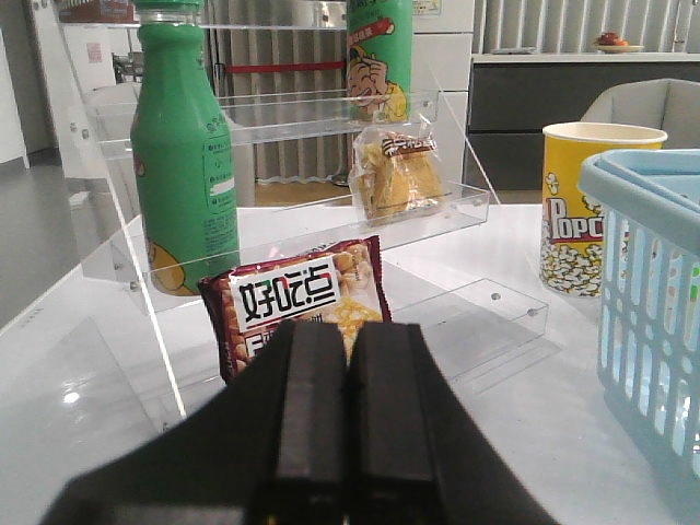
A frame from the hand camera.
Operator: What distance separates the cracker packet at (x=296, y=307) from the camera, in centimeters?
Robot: 36.8 centimeters
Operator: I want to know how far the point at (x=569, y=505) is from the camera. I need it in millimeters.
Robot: 328 millimeters
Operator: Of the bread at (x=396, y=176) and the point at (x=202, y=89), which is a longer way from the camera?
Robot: The bread at (x=396, y=176)
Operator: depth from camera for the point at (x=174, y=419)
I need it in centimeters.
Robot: 40.5 centimeters
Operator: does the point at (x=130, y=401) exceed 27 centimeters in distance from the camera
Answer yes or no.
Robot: Yes
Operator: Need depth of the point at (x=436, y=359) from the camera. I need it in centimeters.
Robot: 48.1 centimeters
